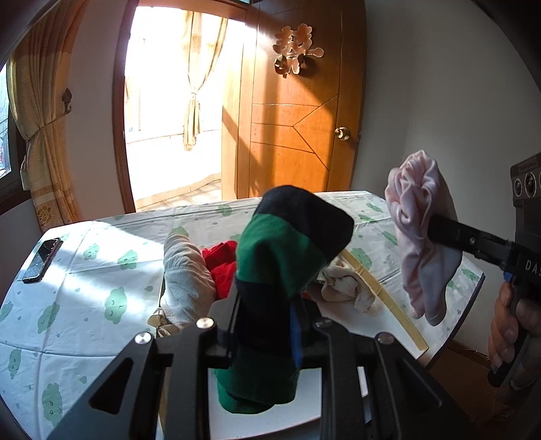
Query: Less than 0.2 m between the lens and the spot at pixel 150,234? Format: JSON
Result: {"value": false}
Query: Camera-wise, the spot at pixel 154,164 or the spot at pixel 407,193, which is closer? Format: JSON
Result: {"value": "spot at pixel 407,193"}
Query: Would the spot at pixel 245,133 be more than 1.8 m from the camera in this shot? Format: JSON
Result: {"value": false}
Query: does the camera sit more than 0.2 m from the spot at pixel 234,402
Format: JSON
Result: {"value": false}
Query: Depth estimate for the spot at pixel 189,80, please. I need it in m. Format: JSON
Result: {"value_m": 2.046}
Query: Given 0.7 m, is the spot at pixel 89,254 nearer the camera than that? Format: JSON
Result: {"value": true}
